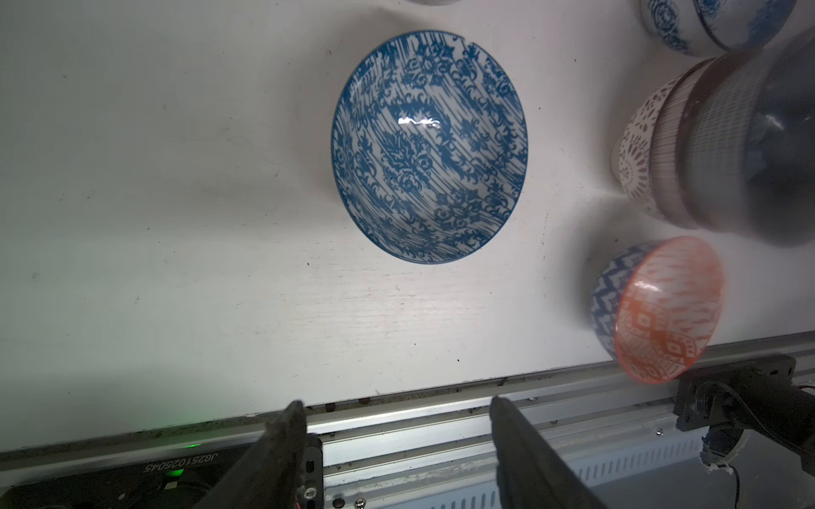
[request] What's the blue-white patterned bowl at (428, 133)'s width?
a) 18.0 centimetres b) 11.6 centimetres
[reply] b
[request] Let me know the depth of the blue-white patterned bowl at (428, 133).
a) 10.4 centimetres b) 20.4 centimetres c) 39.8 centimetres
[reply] b
